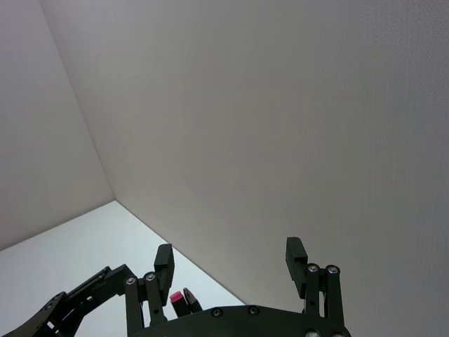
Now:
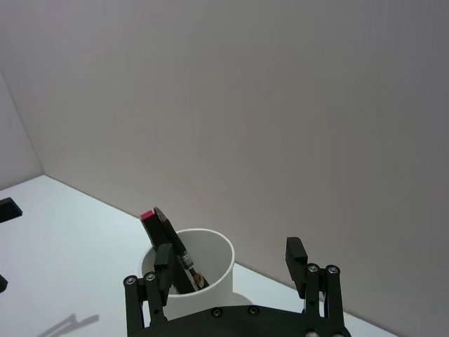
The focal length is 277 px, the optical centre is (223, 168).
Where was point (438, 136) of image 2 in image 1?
out of view
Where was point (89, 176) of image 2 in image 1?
[147, 211]
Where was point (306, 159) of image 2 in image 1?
[340, 260]
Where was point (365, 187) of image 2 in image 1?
[409, 311]
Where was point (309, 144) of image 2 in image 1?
[342, 246]
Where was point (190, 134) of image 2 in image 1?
[227, 201]
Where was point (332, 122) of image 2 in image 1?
[366, 233]
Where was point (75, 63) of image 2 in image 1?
[131, 117]
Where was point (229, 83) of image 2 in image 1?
[259, 167]
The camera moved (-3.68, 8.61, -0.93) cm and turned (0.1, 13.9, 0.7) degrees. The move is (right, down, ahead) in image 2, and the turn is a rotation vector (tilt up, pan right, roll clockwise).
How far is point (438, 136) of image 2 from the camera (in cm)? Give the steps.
Match in image 1: out of view, so can't triangulate
Depth by eye ≈ 18.9 cm
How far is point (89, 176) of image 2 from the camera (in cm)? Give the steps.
Match in image 1: (147, 211)
Lens distortion: small
Without the rotation = (147, 211) rotated by (-0.1, -13.9, -0.7) degrees = (69, 218)
Parallax in y = 218 − 176 = 42 px
Pixels from centre = 218 − 168 = 50 px
Depth = (focal length × move down − pixels from centre × move ahead) / parallax = (277 × 8.61 − 50 × (-0.93)) / 42 = (2384.97 − (-46.5)) / 42 = 2431.47 / 42 = 57.9 cm
